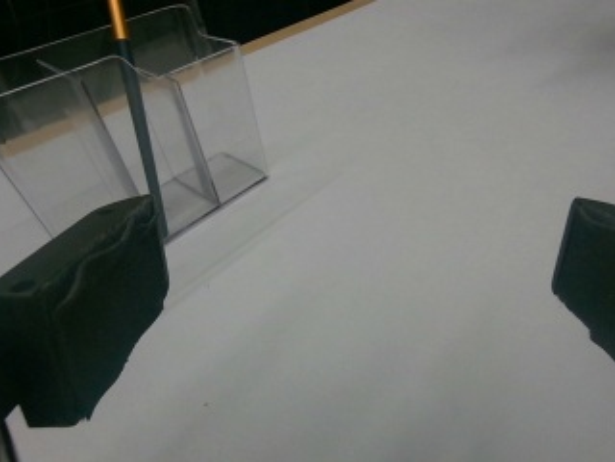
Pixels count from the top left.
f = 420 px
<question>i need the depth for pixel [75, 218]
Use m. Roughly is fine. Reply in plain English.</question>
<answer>From the look of it, pixel [75, 218] is 0.20 m from the camera.</answer>
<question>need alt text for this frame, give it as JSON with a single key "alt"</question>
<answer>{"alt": "Wrist camera view of two dark gripper jaws over a white tabletop, with a clear divided holder containing a thin dark stick with a gold-coloured section at upper left."}</answer>
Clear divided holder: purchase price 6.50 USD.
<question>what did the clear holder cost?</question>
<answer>The clear holder cost 6.50 USD.</answer>
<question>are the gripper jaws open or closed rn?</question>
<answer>Wide open</answer>
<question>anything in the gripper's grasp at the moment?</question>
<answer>No, there's nothing between the jaws.</answer>
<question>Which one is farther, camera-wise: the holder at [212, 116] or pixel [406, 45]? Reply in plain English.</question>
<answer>Given the holder at [212, 116] and pixel [406, 45], the farther one from the lens is pixel [406, 45].</answer>
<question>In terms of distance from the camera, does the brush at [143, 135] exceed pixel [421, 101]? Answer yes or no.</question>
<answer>no</answer>
